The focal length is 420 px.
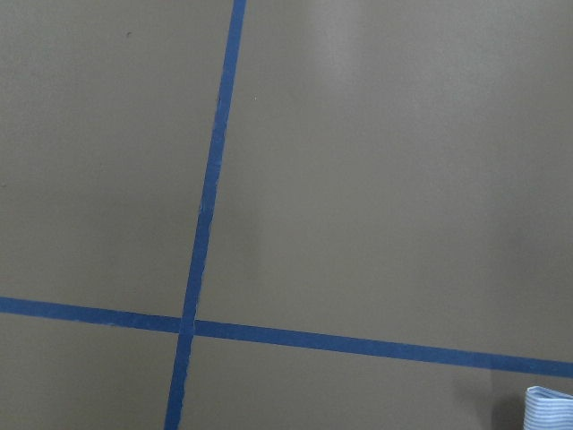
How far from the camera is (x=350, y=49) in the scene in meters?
0.33

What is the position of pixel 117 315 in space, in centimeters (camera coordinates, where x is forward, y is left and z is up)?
(27.6, 11.2, -6.5)

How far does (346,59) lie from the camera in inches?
12.81

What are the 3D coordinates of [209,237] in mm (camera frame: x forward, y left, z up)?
(290, 54, -14)

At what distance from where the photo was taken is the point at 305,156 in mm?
306

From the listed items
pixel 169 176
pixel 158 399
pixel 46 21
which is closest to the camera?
pixel 158 399

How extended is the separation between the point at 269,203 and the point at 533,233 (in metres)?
0.19

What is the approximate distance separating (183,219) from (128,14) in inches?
6.77

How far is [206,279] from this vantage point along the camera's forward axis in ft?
0.93

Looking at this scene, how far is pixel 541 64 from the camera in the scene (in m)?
0.33

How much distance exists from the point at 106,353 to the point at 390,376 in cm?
18.7

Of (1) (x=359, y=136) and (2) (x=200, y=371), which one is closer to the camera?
(2) (x=200, y=371)

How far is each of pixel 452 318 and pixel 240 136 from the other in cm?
19.7

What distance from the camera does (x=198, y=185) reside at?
0.978 feet

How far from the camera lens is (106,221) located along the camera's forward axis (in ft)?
0.95

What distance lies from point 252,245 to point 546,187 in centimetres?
22.1

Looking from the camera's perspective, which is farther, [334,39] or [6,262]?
[334,39]

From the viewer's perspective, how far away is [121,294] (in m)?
0.28

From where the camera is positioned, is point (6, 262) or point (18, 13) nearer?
point (6, 262)

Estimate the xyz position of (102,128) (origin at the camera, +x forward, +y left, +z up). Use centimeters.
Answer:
(30.5, 13.5, 6.5)

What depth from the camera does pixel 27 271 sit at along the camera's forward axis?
0.918 ft

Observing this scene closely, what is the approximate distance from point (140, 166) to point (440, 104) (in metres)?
0.23

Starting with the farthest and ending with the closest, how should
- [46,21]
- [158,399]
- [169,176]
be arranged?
[46,21]
[169,176]
[158,399]
